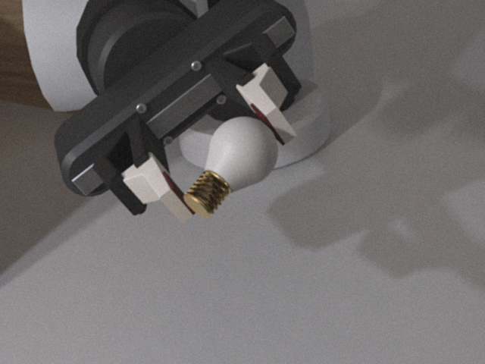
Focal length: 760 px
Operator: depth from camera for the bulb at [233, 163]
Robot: 29.6 centimetres
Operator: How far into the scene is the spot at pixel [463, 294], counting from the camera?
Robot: 45.5 centimetres
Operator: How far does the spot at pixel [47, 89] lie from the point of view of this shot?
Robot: 49.5 centimetres
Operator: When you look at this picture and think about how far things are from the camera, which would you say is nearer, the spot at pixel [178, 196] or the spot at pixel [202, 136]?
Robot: the spot at pixel [178, 196]
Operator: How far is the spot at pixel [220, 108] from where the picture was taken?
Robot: 62.3 centimetres
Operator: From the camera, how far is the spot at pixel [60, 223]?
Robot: 59.2 centimetres
